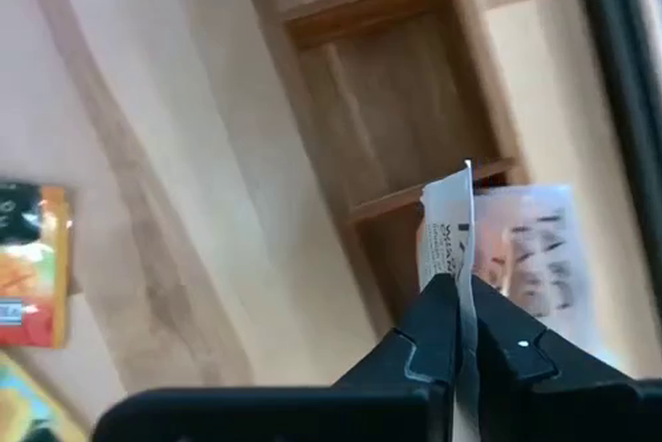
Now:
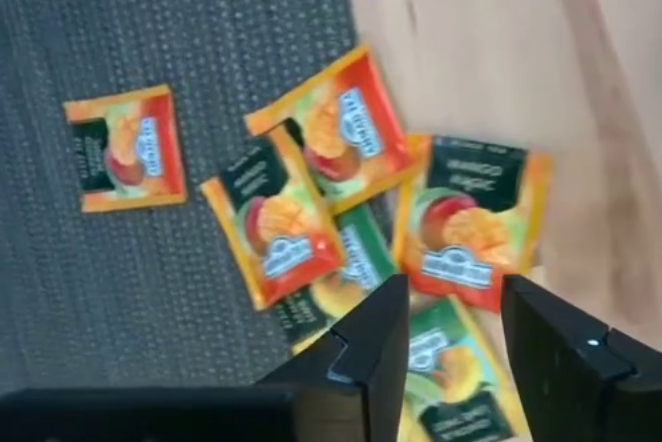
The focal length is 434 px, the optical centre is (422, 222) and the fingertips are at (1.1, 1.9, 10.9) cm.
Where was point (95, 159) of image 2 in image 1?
out of view
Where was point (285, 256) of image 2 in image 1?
out of view
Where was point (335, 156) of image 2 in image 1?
out of view
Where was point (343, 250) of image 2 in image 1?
out of view
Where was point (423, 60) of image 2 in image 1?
out of view
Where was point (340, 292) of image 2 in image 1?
out of view
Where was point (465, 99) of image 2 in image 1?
out of view
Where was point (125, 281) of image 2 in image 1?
out of view
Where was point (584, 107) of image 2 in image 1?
[93, 140]
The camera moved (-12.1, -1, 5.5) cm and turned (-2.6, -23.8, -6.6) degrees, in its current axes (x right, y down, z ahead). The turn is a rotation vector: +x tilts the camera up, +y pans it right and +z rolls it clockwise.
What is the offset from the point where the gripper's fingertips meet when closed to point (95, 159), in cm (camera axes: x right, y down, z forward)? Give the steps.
Match in image 1: out of view, so can't triangulate
Estimated depth ≈ 25.9 cm
Right of the camera ≈ -19.8 cm
Down from the camera ≈ -3.8 cm
From the fingertips = (right, down, depth) − fingertips = (-19.8, -3.8, 25.9) − (1.1, 1.9, 10.9) = (-20.9, -5.7, 15.0) cm
Between the fingers? no
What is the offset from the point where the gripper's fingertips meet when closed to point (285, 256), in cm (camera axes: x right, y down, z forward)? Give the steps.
Match in image 1: out of view, so can't triangulate
Estimated depth ≈ 22.2 cm
Right of the camera = (x − centre x) × depth / focal length = (285 − 422) × 22.2 / 434 = -7.0 cm
Down from the camera = (y − centre y) × depth / focal length = (256 − 222) × 22.2 / 434 = 1.7 cm
From the fingertips = (right, down, depth) − fingertips = (-7.0, 1.7, 22.2) − (1.1, 1.9, 10.9) = (-8.1, -0.2, 11.3) cm
Between the fingers? no
